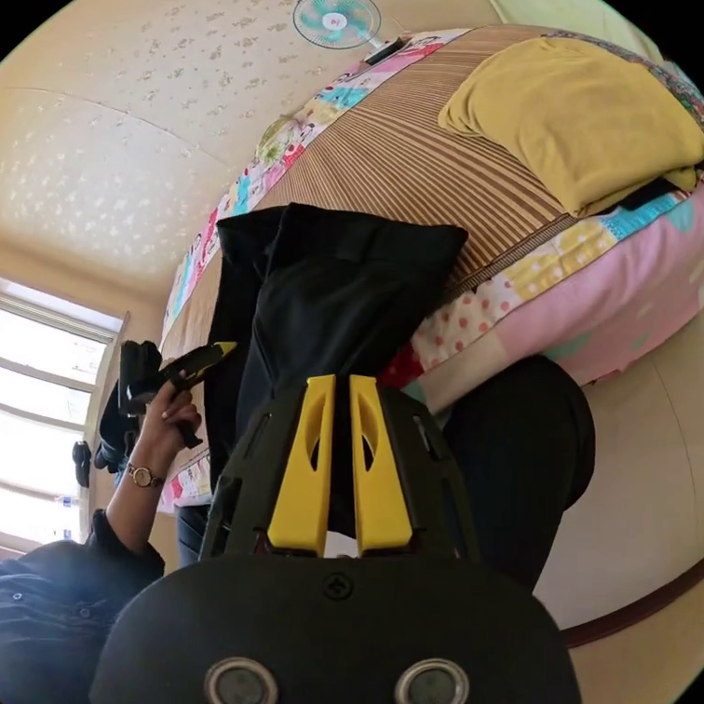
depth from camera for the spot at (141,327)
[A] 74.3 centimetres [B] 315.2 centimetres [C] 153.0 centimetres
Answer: C
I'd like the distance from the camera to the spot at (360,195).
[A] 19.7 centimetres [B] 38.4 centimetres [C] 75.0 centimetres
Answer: B
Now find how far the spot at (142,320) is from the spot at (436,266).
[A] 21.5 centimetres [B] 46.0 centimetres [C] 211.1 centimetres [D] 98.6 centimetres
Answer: C
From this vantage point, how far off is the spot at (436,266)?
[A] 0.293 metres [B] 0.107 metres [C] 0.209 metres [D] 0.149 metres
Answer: C
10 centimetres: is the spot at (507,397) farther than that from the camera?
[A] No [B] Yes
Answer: B
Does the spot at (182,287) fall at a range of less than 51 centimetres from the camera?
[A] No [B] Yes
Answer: A
